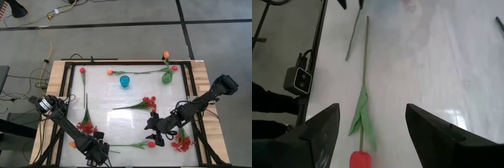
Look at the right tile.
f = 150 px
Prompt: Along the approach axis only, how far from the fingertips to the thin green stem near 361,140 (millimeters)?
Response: about 107 millimeters

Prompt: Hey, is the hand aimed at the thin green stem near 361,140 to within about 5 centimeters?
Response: no

